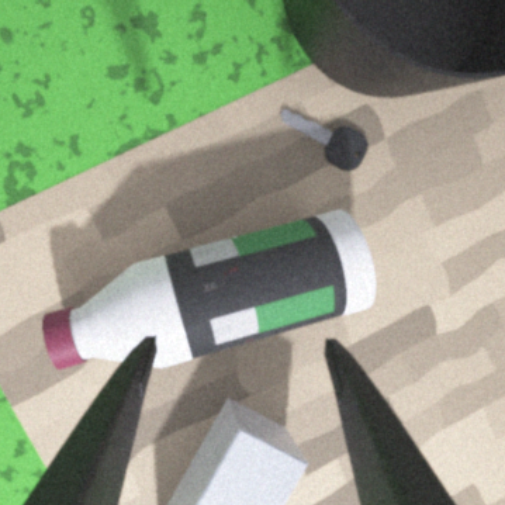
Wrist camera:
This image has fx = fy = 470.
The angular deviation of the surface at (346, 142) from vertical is 90 degrees.
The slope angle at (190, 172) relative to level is 0 degrees.
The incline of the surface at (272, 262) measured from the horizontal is 27 degrees.
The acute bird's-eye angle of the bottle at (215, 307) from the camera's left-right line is 14 degrees.
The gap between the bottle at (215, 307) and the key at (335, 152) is 1.3 inches.
